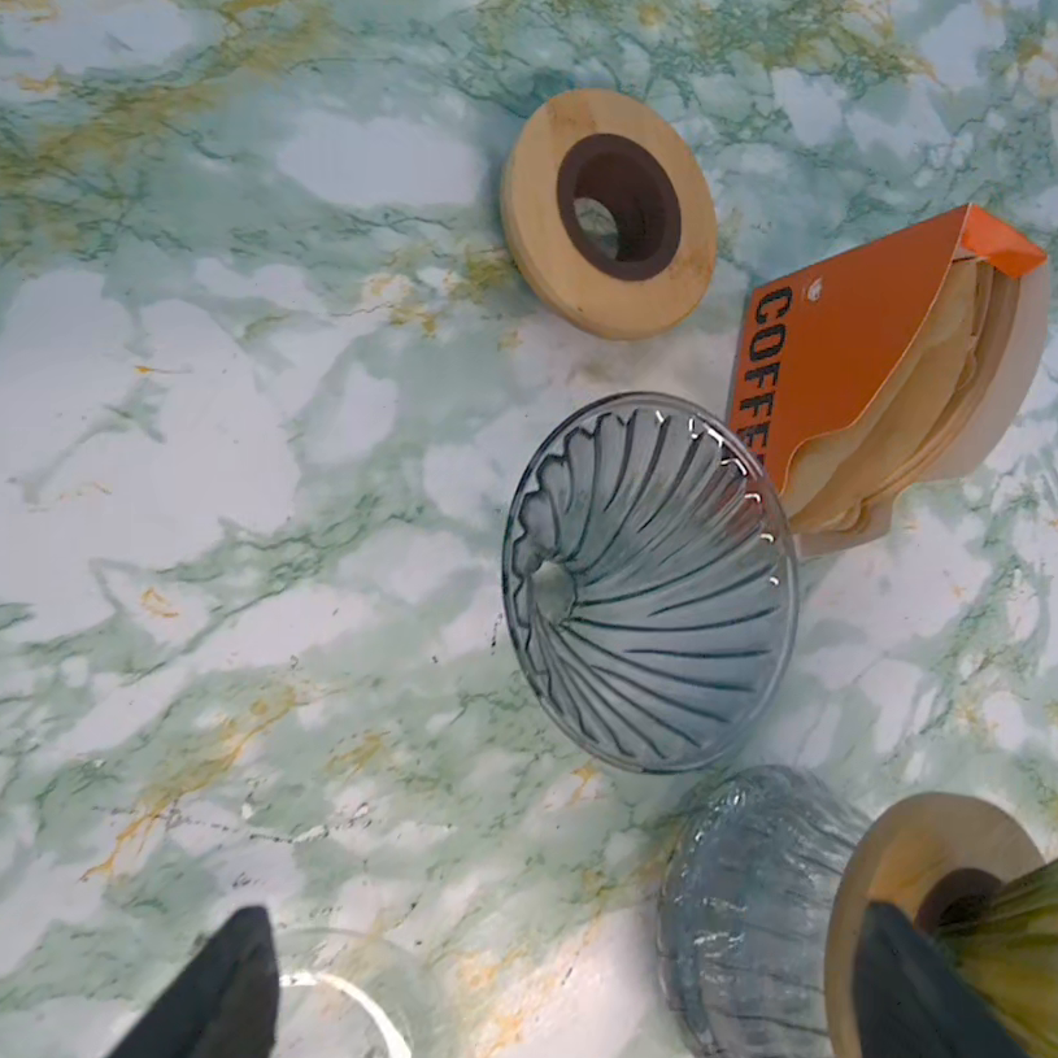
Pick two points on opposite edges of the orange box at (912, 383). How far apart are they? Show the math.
True span ≈ 10.1 cm
Endpoints: (837, 254), (964, 473)
Span in the image = √((964 - 837)² + (473 - 254)²) = 253 px
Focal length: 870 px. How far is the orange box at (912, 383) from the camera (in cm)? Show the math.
Depth = focal length · true span / span in the image = 870 · 10.1 / 253 = 34.7 cm
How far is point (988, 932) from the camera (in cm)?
24.9
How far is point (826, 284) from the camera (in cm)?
37.7
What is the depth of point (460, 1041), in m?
0.299
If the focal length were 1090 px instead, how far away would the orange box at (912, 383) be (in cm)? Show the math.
Depth = focal length · true span / span in the image = 1090 · 10.1 / 253 = 43.5 cm
